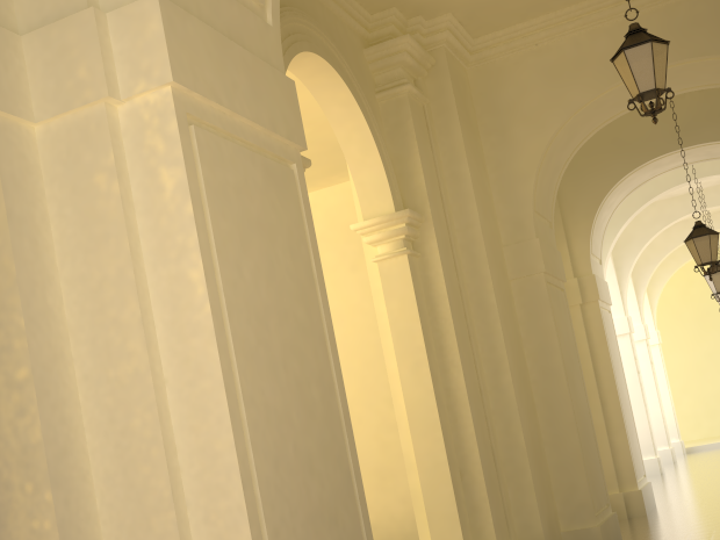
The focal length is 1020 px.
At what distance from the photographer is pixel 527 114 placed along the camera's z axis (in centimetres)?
1288

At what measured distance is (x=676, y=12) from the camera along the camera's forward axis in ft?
40.6

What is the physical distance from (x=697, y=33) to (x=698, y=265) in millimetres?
3736

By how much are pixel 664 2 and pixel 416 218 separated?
4139mm

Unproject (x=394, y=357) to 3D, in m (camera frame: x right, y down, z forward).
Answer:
(0.38, 0.98, 11.32)

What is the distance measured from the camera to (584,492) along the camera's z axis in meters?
12.1

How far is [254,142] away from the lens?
5462 mm

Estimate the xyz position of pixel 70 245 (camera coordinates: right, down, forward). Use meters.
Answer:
(-1.35, -0.11, 4.74)

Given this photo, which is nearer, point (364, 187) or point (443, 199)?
point (364, 187)

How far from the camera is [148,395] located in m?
4.51

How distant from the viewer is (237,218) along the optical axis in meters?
5.04

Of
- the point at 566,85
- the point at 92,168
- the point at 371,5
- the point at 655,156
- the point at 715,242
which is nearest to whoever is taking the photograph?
the point at 92,168

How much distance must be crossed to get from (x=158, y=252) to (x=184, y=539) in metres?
1.31

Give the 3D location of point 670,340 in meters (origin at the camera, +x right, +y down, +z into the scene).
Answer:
(11.43, 2.63, 37.52)

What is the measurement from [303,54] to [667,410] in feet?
83.4

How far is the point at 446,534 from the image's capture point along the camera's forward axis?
34.5ft

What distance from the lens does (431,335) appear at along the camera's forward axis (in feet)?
36.6

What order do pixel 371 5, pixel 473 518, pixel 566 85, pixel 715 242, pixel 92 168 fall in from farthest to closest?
pixel 715 242 → pixel 566 85 → pixel 371 5 → pixel 473 518 → pixel 92 168

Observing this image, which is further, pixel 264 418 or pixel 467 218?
pixel 467 218

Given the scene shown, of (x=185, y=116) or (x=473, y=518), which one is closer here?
(x=185, y=116)

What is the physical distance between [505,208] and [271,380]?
27.4 ft

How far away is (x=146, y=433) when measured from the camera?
14.7 ft

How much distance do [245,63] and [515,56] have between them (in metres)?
8.08
